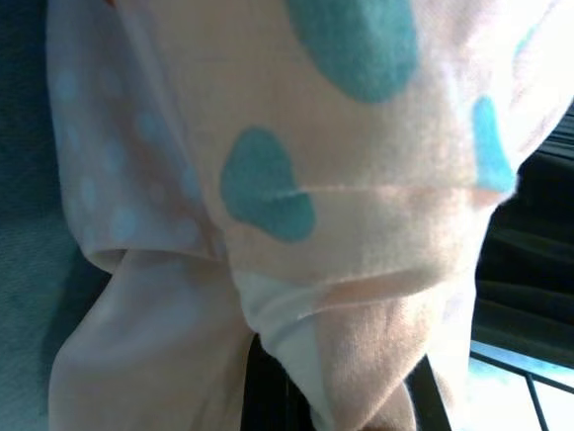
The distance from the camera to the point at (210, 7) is 71 millimeters.
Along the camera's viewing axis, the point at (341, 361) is 61 millimeters out.
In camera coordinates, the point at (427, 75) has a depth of 68 millimeters.
